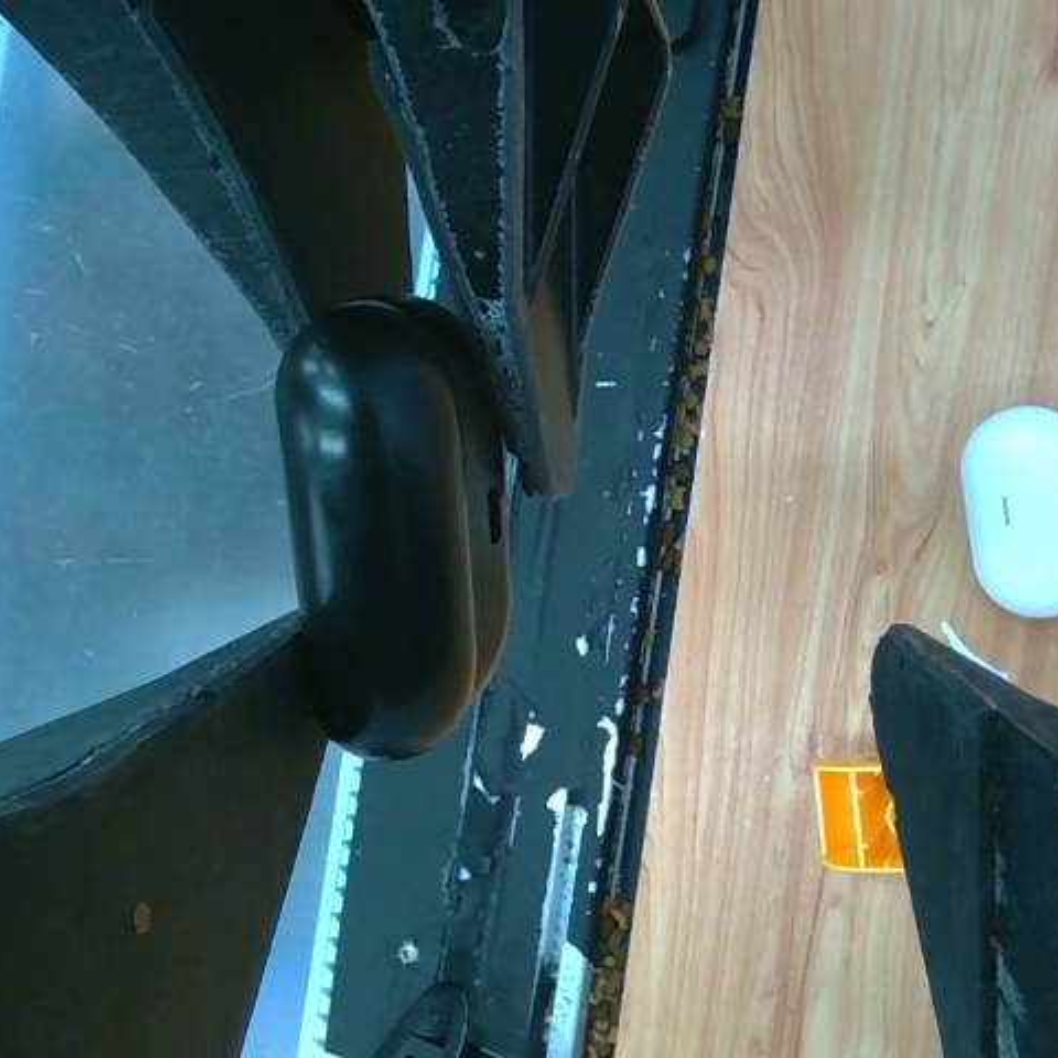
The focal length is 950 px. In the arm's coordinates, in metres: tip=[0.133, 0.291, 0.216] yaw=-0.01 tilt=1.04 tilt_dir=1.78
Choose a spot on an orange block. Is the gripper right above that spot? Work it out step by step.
Orange block: pixel (851, 792)
Where the gripper would land: (832, 639)
Error right in the image: about 0.010 m
Error up in the image: about -0.048 m
Image right, in the arm's axes = (cos(yaw), sin(yaw)) = (cos(-0.01), sin(-0.01)) = (1.000, -0.010)
Image up, in the arm's axes = (-sin(yaw), cos(yaw)) = (0.010, 1.000)
Move = error right * image right + error up * image up = 0.010 * (1.000, -0.010) + (-0.048) * (0.010, 1.000) = (0.010, -0.048) m
Target = tip + move = (0.133, 0.291) + (0.010, -0.048) = (0.143, 0.243) m
Length of the move = sqrt(0.010^2 + (-0.048)^2) = 0.049 m
Lined up (within 0.02 m)? 0.049 >= 0.02, so no
